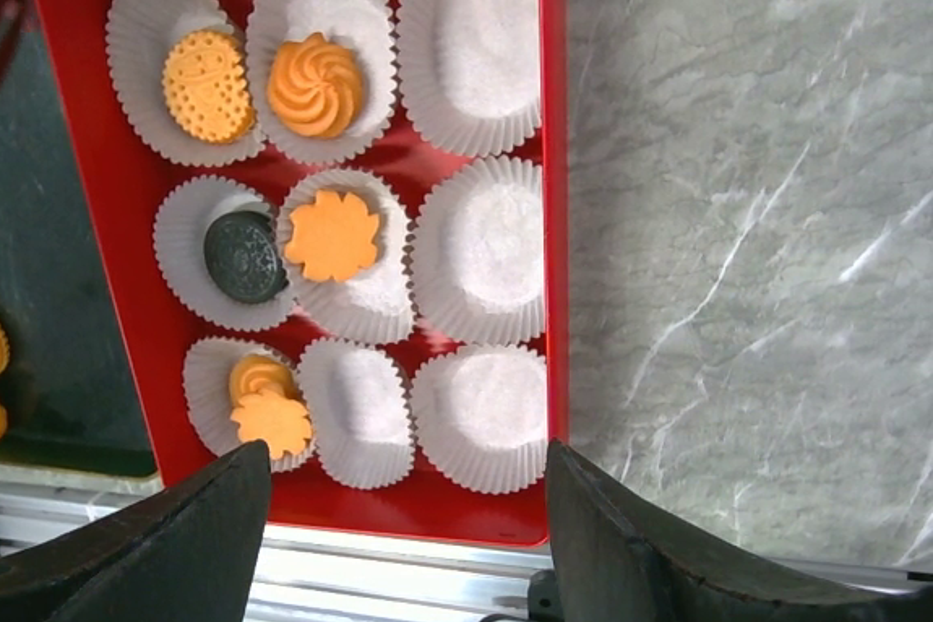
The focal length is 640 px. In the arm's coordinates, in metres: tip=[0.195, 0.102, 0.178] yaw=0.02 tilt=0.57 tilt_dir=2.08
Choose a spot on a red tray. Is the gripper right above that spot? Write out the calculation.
Red tray: at (127, 179)
Going straight down, the gripper lands at: (522, 292)
Offset right in the picture ≈ -0.180 m
Offset up in the picture ≈ 0.050 m
Picture right, in the arm's axes = (cos(yaw), sin(yaw)) = (cos(0.02), sin(0.02)) = (1.000, 0.020)
Picture up, in the arm's axes = (-sin(yaw), cos(yaw)) = (-0.020, 1.000)
Move = offset right × picture right + offset up × picture up = -0.180 × (1.000, 0.020) + 0.050 × (-0.020, 1.000) = (-0.181, 0.046) m
Target = tip + move = (0.195, 0.102) + (-0.181, 0.046) = (0.014, 0.148) m
Length of the move = √((-0.181)² + 0.046²) = 0.187 m
Lined up (within 0.02 m)? 0.187 ≥ 0.02, so no
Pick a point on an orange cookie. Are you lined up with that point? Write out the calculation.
Orange cookie: at (203, 78)
Going straight down, the gripper lands at: (522, 292)
Offset right in the picture ≈ -0.148 m
Offset up in the picture ≈ 0.093 m
Picture right, in the arm's axes = (cos(yaw), sin(yaw)) = (cos(0.02), sin(0.02)) = (1.000, 0.020)
Picture up, in the arm's axes = (-sin(yaw), cos(yaw)) = (-0.020, 1.000)
Move = offset right × picture right + offset up × picture up = -0.148 × (1.000, 0.020) + 0.093 × (-0.020, 1.000) = (-0.150, 0.090) m
Target = tip + move = (0.195, 0.102) + (-0.150, 0.090) = (0.045, 0.192) m
Length of the move = √((-0.150)² + 0.090²) = 0.175 m
Lined up (within 0.02 m)? 0.175 ≥ 0.02, so no
